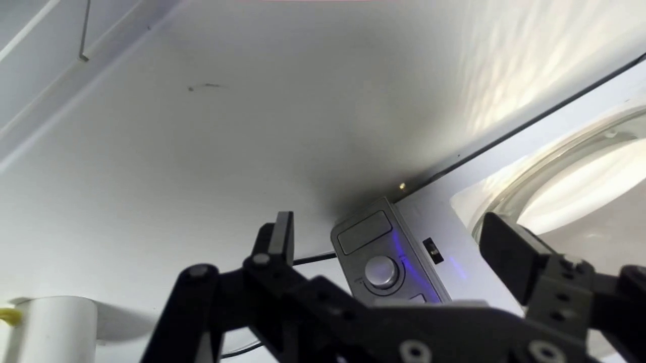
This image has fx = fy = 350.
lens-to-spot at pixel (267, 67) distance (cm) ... 22.7
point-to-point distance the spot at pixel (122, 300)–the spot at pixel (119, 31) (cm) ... 32.0
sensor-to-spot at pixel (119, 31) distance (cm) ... 18.9
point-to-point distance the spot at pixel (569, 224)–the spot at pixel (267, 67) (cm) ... 55.2
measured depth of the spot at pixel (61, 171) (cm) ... 23.7
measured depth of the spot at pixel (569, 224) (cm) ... 54.3
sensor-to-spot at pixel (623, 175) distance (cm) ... 43.2
